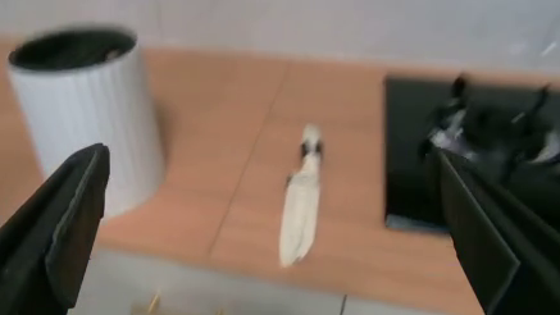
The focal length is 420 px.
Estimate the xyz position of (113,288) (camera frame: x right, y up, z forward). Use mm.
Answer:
(-232, -183, 559)

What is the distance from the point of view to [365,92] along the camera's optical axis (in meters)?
0.760

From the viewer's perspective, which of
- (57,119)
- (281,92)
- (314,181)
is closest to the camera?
(57,119)

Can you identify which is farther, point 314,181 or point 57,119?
point 314,181

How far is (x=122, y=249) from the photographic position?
470 millimetres

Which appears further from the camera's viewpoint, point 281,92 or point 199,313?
point 281,92

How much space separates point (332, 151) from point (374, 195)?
0.103 m

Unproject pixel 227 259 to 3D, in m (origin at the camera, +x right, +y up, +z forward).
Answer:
(-0.059, -0.113, 0.460)

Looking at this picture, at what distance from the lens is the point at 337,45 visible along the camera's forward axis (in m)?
0.902

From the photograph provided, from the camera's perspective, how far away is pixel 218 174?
575 mm

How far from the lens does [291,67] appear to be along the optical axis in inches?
33.25

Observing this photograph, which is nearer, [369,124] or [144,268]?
[144,268]

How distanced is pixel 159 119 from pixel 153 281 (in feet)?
0.915

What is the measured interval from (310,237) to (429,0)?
22.43 inches

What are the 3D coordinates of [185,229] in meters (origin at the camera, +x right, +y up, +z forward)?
(-0.114, -0.087, 0.493)

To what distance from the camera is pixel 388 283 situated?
445 mm

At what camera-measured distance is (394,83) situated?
77.7 cm

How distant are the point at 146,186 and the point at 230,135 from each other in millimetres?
173

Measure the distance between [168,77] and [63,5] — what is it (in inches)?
15.31

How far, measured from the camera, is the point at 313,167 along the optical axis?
0.568 meters

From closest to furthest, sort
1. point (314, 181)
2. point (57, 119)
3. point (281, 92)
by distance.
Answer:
point (57, 119), point (314, 181), point (281, 92)

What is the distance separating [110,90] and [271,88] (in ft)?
1.244

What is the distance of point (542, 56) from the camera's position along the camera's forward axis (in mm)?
855
